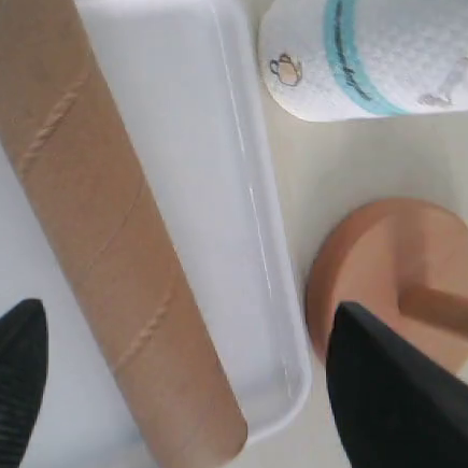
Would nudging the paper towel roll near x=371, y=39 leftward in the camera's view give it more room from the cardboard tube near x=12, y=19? No
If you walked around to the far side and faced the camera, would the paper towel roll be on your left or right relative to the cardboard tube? Left
